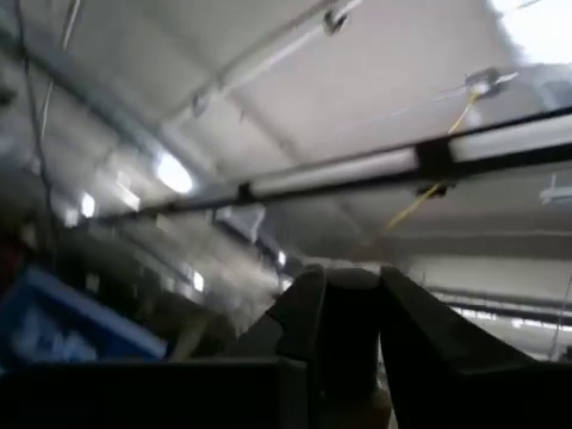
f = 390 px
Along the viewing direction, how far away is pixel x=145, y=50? Depth: 115.5 in.
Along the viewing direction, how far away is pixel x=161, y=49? Depth: 112.0 in.
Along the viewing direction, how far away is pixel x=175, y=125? Depth: 141.7 in.
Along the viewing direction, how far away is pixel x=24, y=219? Depth: 185.3 in.
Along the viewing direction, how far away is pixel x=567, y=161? Depth: 36.2 in.
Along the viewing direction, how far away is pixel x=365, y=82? Depth: 87.2 in.
